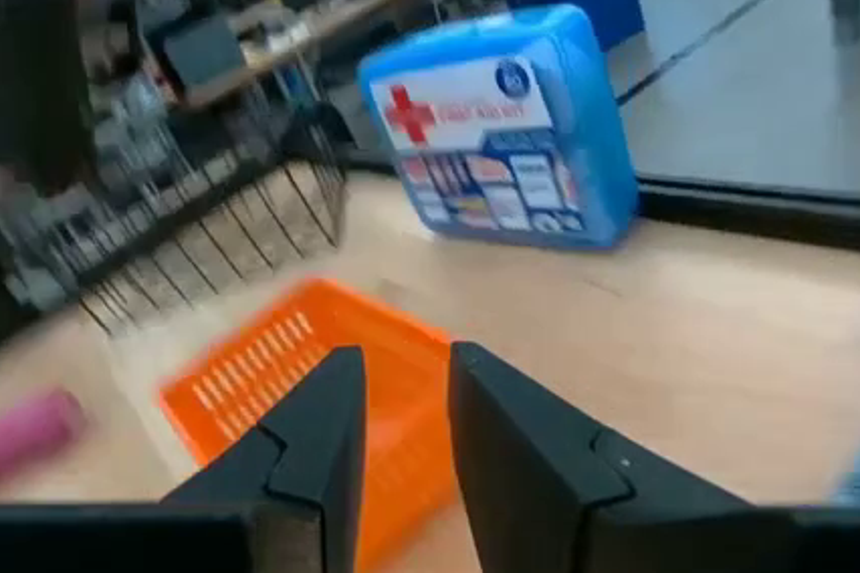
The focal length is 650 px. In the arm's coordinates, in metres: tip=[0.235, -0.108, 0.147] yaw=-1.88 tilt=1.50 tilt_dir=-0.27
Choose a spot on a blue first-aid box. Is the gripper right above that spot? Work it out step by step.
Blue first-aid box: at (487, 89)
Where the gripper would land: below the image
Error right in the image ≈ 0.059 m
Error up in the image ≈ 0.266 m
Image right, in the arm's axes = (cos(yaw), sin(yaw)) = (cos(-1.88), sin(-1.88)) = (-0.304, -0.953)
Image up, in the arm's axes = (-sin(yaw), cos(yaw)) = (0.953, -0.304)
Move = error right * image right + error up * image up = 0.059 * (-0.304, -0.953) + 0.266 * (0.953, -0.304) = (0.236, -0.137) m
New position = tip + move = (0.235, -0.108) + (0.236, -0.137) = (0.471, -0.245) m
Length of the move = sqrt(0.236^2 + (-0.137)^2) = 0.273 m
Lined up (within 0.02 m)? 0.273 >= 0.02, so no
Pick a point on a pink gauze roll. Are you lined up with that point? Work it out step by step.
Pink gauze roll: at (21, 436)
Where the gripper would land: below the image
Error right in the image ≈ -0.313 m
Error up in the image ≈ 0.261 m
Image right, in the arm's axes = (cos(yaw), sin(yaw)) = (cos(-1.88), sin(-1.88)) = (-0.304, -0.953)
Image up, in the arm's axes = (-sin(yaw), cos(yaw)) = (0.953, -0.304)
Move = error right * image right + error up * image up = -0.313 * (-0.304, -0.953) + 0.261 * (0.953, -0.304) = (0.344, 0.219) m
New position = tip + move = (0.235, -0.108) + (0.344, 0.219) = (0.579, 0.111) m
Length of the move = sqrt(0.344^2 + 0.219^2) = 0.408 m
Lined up (within 0.02 m)? 0.408 >= 0.02, so no
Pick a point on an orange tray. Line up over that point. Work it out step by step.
Orange tray: at (231, 386)
Where the gripper would land: below the image
Error right in the image ≈ -0.131 m
Error up in the image ≈ 0.204 m
Image right, in the arm's axes = (cos(yaw), sin(yaw)) = (cos(-1.88), sin(-1.88)) = (-0.304, -0.953)
Image up, in the arm's axes = (-sin(yaw), cos(yaw)) = (0.953, -0.304)
Move = error right * image right + error up * image up = -0.131 * (-0.304, -0.953) + 0.204 * (0.953, -0.304) = (0.234, 0.063) m
New position = tip + move = (0.235, -0.108) + (0.234, 0.063) = (0.469, -0.045) m
Length of the move = sqrt(0.234^2 + 0.063^2) = 0.242 m
Lined up already (within 0.02 m)? 0.242 >= 0.02, so no
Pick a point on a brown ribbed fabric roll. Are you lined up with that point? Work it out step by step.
Brown ribbed fabric roll: at (21, 3)
Where the gripper would land: below the image
Error right in the image ≈ -0.096 m
Error up in the image ≈ 0.168 m
Image right, in the arm's axes = (cos(yaw), sin(yaw)) = (cos(-1.88), sin(-1.88)) = (-0.304, -0.953)
Image up, in the arm's axes = (-sin(yaw), cos(yaw)) = (0.953, -0.304)
Move = error right * image right + error up * image up = -0.096 * (-0.304, -0.953) + 0.168 * (0.953, -0.304) = (0.189, 0.040) m
New position = tip + move = (0.235, -0.108) + (0.189, 0.040) = (0.424, -0.068) m
Length of the move = sqrt(0.189^2 + 0.040^2) = 0.193 m
Lined up (within 0.02 m)? 0.193 >= 0.02, so no
